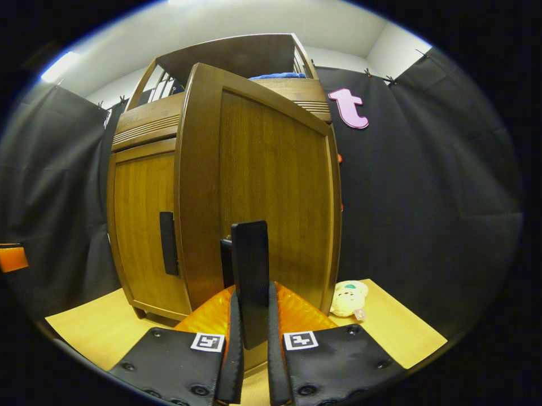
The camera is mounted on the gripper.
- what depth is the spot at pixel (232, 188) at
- about 0.169 meters
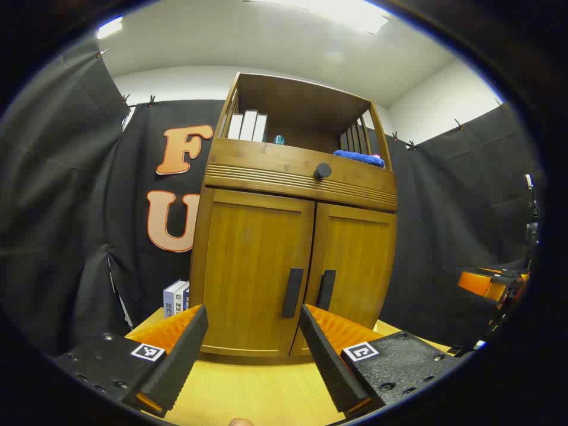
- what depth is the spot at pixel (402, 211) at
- about 1.008 meters
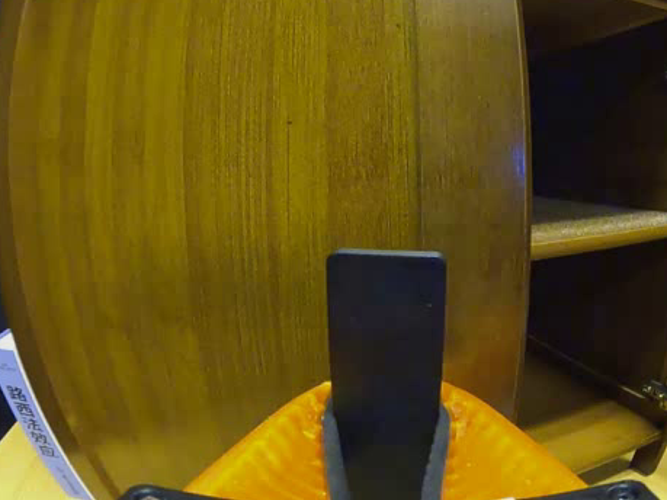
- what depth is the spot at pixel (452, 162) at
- about 0.141 meters
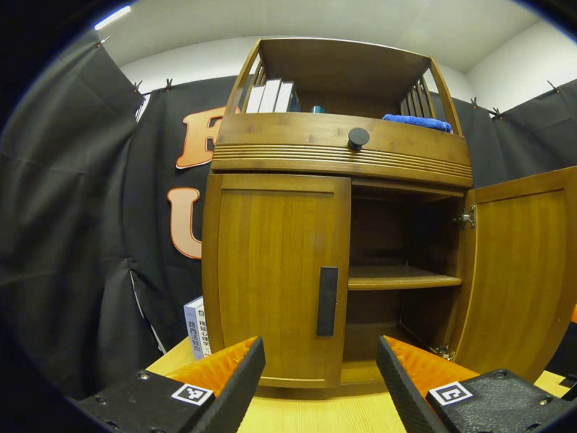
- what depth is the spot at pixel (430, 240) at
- about 0.537 meters
